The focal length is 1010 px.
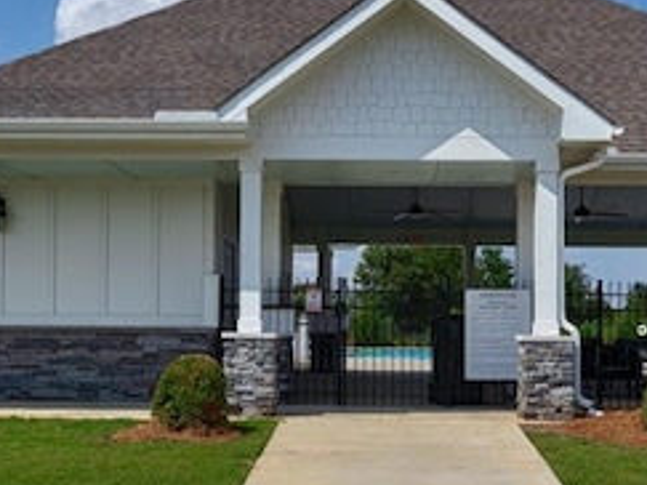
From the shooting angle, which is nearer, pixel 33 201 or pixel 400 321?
pixel 33 201

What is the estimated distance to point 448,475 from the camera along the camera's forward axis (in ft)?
33.0

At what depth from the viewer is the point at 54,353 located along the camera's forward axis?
15.1 m

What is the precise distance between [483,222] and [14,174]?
1097 centimetres

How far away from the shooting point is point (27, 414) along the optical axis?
13.4 m

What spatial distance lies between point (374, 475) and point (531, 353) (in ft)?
13.7

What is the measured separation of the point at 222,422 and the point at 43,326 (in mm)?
4492

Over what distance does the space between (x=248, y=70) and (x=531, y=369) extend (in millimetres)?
6670

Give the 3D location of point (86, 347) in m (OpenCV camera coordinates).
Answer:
(-3.58, 1.59, 15.09)

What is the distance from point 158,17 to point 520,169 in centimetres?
810

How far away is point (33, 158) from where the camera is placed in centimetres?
1351

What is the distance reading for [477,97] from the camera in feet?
44.4

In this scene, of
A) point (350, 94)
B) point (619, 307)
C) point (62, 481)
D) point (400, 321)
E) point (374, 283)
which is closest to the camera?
point (62, 481)

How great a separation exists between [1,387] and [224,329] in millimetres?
3494

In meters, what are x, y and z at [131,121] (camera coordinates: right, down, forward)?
(-2.49, -1.57, 12.98)

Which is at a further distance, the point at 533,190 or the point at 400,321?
the point at 400,321

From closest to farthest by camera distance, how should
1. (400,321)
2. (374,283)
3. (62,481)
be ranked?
1. (62,481)
2. (400,321)
3. (374,283)

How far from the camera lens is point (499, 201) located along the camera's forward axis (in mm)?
19666

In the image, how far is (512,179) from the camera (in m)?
15.3

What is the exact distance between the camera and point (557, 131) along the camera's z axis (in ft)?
43.9

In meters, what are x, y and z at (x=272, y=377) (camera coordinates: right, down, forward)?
(-0.68, 1.77, 13.34)

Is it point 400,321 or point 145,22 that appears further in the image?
point 400,321

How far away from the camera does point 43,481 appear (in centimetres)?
931
